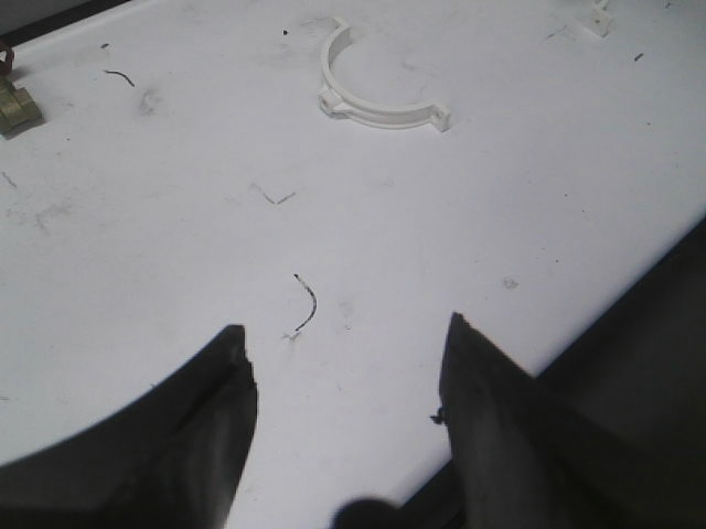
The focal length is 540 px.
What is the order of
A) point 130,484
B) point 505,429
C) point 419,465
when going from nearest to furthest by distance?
point 130,484 < point 505,429 < point 419,465

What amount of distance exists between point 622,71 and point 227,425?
52.3cm

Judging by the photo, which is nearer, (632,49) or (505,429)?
(505,429)

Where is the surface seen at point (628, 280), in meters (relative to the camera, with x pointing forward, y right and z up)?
(0.385, 0.194, -0.029)

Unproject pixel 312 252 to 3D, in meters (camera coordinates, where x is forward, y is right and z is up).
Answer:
(0.385, -0.029, -0.009)

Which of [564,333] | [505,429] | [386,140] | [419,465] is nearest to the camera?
[505,429]

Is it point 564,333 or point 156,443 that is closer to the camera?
point 156,443

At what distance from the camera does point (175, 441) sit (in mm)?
75

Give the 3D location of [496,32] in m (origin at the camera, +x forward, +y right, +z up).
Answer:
(0.525, 0.138, 0.200)

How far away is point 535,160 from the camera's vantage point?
0.442m

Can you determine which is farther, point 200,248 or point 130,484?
point 200,248

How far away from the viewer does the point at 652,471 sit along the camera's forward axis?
0.067 m

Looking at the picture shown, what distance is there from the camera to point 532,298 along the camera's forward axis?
37.4 cm

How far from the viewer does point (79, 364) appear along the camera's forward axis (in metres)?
0.336

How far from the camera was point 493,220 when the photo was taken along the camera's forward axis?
40.8 centimetres

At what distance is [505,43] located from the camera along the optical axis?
518mm

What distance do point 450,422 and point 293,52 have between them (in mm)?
441

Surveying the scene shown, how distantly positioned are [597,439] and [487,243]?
12.95 inches

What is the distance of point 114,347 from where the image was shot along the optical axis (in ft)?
1.123

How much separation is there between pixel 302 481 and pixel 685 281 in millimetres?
297

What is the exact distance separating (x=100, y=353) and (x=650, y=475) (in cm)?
33.8

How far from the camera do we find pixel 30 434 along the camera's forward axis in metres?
0.313

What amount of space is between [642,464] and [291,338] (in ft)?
0.965
